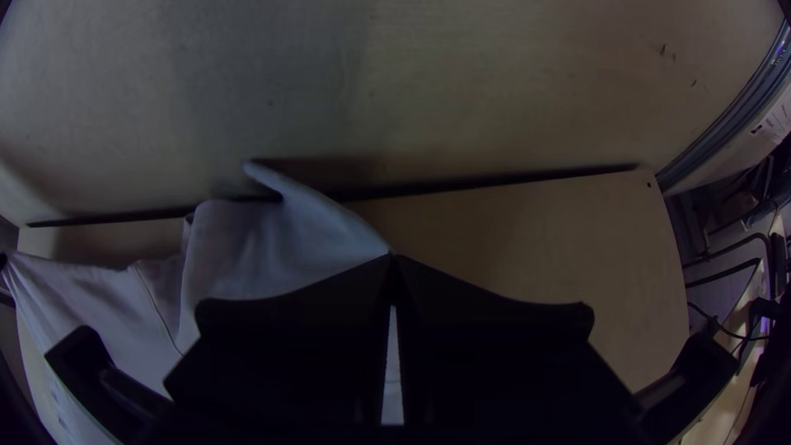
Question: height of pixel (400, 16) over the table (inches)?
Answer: 5.1 inches

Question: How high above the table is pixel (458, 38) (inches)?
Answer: 4.7 inches

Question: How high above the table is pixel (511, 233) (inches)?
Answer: 0.0 inches

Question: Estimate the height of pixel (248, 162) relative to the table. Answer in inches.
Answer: 1.6 inches

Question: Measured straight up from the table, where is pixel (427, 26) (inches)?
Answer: 4.9 inches

